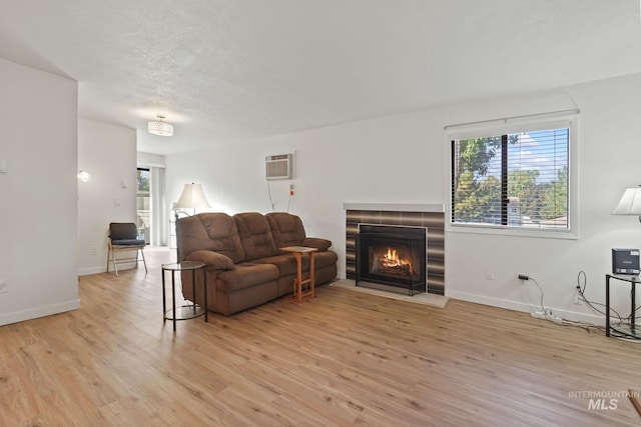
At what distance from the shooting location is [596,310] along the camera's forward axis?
3.08 m

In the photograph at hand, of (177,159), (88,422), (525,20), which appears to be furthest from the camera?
(177,159)

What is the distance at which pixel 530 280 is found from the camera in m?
3.42

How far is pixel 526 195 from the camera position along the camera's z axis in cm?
350

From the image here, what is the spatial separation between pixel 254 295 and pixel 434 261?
7.68 ft

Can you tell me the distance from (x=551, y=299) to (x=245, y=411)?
3313mm

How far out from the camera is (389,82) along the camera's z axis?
3.20 m

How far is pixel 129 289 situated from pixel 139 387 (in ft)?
8.90

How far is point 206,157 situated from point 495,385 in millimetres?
6646

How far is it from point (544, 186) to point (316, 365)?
310cm

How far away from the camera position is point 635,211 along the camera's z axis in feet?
8.59

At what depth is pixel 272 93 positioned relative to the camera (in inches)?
141

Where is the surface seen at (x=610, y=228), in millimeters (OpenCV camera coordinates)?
(2863, 148, 3020)

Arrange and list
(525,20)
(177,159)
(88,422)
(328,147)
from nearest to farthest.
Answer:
(88,422) < (525,20) < (328,147) < (177,159)

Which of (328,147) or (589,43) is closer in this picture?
(589,43)

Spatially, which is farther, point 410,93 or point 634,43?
point 410,93

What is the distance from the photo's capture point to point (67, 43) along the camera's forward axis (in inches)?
99.1

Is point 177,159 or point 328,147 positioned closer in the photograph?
point 328,147

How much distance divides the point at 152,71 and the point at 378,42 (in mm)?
2161

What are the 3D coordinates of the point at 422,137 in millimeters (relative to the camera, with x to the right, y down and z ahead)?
(1362, -1020, 4098)

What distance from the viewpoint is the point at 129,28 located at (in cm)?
225

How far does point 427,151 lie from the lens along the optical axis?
13.3 ft

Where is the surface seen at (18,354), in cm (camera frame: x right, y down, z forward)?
(-237, 111, 240)
